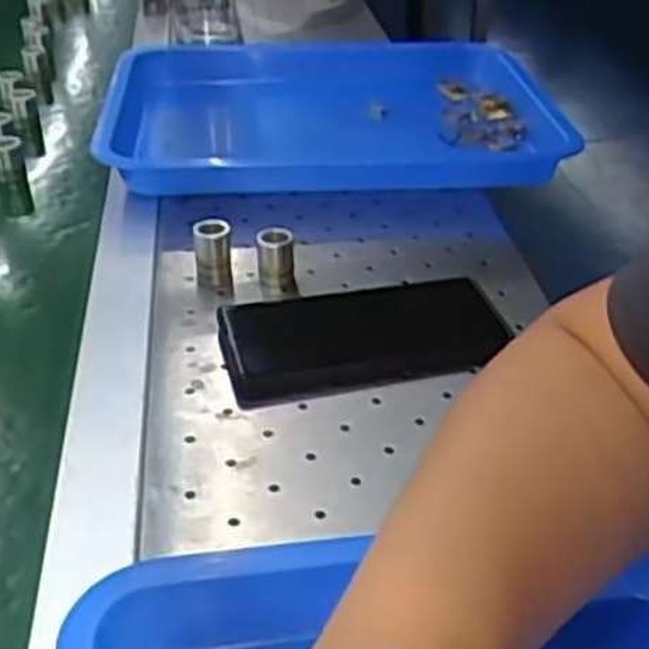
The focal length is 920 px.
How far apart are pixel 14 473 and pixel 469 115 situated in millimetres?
536

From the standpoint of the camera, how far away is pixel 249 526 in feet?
1.370

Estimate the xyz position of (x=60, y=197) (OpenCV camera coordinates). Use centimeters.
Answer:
(-19.3, -9.3, 68.2)

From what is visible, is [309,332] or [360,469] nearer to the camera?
[360,469]

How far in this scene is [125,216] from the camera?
0.698 meters

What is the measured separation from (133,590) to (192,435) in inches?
4.98

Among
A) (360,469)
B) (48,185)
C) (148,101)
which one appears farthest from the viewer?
(148,101)

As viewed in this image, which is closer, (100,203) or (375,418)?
(375,418)

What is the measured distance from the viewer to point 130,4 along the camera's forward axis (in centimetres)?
118.8

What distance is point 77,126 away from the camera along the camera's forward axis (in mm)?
847

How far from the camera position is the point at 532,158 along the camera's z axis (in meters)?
0.699

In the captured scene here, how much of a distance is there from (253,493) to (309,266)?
20.1cm

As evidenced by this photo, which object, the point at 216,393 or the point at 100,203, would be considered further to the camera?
the point at 100,203

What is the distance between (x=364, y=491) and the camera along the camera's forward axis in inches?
17.21

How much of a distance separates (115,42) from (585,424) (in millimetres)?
1021

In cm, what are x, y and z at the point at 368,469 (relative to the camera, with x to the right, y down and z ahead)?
(2.2, 7.0, 45.0)

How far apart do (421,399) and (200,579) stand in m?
0.182

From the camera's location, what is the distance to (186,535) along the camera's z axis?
413 mm

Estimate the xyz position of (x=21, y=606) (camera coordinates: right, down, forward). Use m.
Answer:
(-0.125, 0.116, 0.390)

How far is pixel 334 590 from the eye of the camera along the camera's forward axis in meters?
0.361

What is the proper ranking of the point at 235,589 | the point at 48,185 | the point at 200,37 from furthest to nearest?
the point at 200,37, the point at 48,185, the point at 235,589

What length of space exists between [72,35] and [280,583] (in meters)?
0.951

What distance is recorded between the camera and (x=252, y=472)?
44.7 centimetres
